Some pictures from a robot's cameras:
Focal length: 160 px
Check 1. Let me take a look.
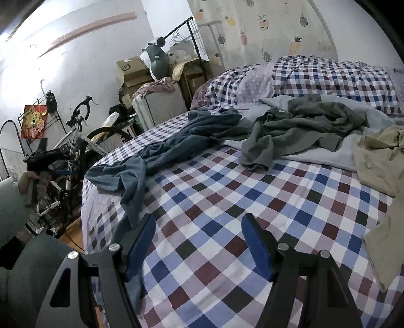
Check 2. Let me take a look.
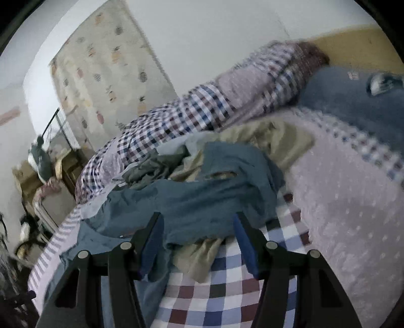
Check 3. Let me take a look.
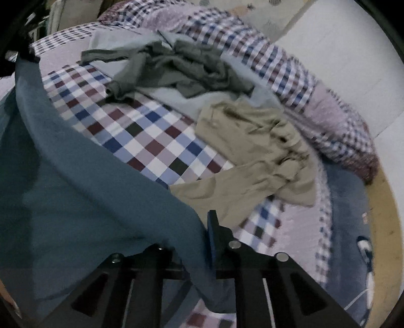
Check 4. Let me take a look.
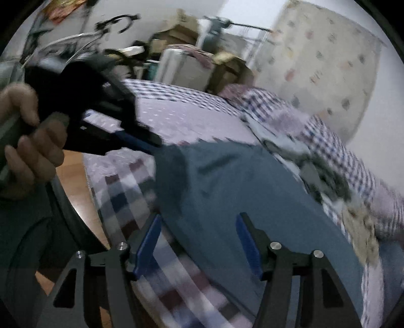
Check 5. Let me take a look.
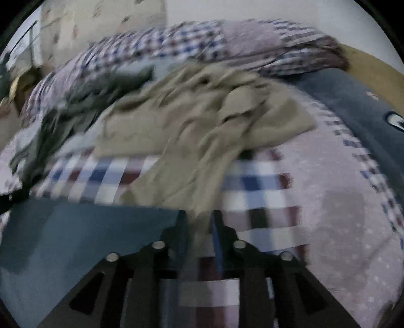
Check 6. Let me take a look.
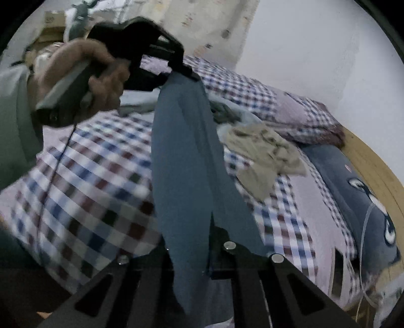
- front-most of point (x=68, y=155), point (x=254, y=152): Point (x=68, y=155).
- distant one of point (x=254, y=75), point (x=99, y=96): Point (x=254, y=75).
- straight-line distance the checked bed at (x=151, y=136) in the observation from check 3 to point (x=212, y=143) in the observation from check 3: 11 cm.
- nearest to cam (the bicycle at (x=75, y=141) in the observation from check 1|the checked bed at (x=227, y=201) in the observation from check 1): The checked bed.
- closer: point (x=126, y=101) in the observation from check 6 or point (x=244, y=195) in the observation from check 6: Point (x=244, y=195) in the observation from check 6.
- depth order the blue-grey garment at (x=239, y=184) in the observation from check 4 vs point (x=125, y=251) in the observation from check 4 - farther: The blue-grey garment at (x=239, y=184) in the observation from check 4.
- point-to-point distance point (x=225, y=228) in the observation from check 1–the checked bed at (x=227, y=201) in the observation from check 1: 6 cm.
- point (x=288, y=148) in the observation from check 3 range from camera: 33 cm.
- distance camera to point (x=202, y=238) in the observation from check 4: 16 cm.
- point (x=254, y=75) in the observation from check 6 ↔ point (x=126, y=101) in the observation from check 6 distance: 108 cm.
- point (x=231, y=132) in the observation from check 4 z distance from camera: 47 cm.
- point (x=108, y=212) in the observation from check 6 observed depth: 21 cm.
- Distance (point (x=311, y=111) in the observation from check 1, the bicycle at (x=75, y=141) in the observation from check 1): 165 cm.
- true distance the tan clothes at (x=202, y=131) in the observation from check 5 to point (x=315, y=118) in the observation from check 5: 34 cm.
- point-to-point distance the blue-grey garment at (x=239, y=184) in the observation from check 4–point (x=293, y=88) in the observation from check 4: 142 cm.
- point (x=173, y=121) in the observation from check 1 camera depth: 89 cm.
